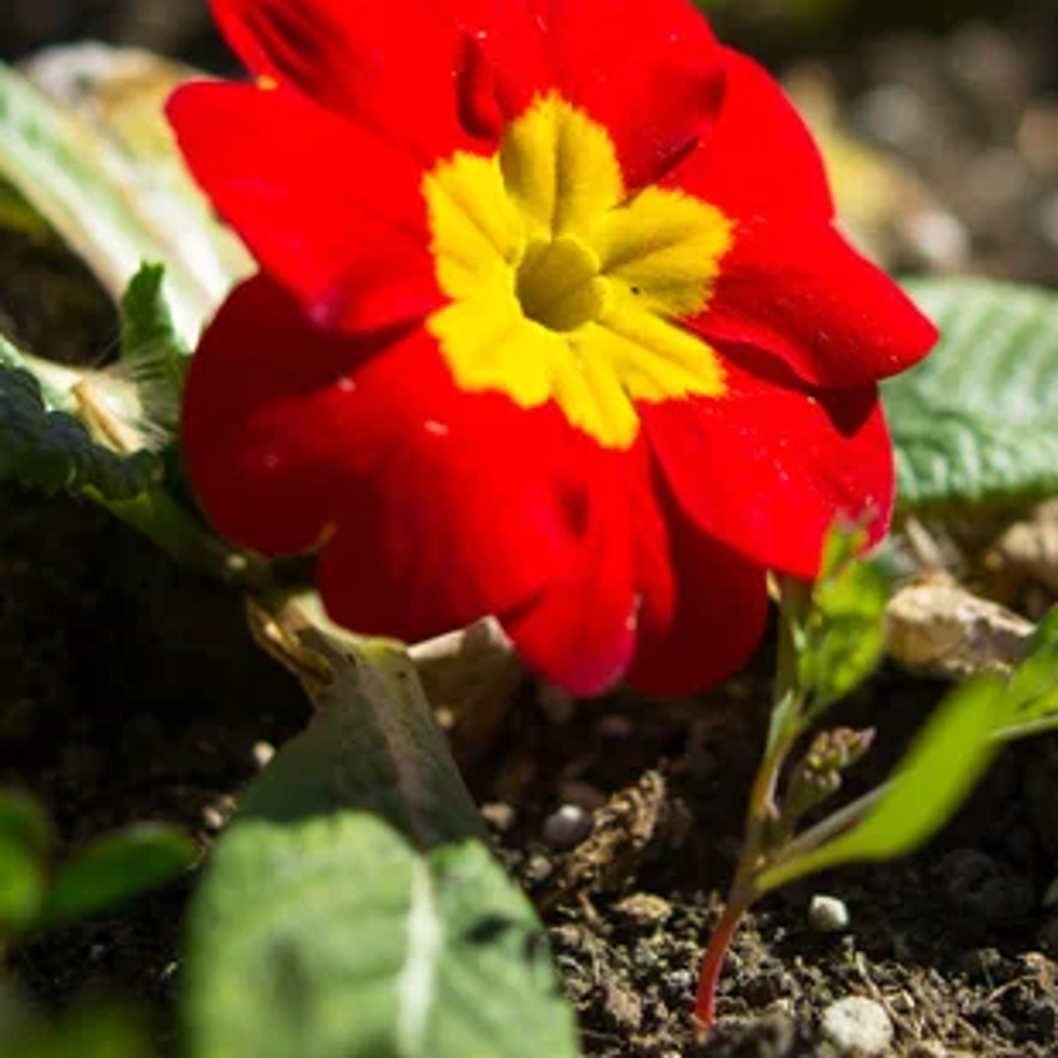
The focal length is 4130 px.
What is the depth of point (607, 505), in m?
0.218
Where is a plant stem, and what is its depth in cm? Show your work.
Location: (758, 809)
Edges: (707, 1032), (806, 587)
Apparent size = √((806 − 707)² + (1032 − 587)²) = 456 px
Physical size ≈ 2.4 cm
Depth = focal length × physical size ÷ apparent size = 4130 × 2.4 ÷ 456 = 21.7 cm
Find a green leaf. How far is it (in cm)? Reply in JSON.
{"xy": [1015, 713], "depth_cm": 21.6}
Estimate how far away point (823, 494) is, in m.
0.226
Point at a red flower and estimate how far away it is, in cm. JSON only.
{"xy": [529, 306], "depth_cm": 23.2}
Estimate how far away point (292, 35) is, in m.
0.223
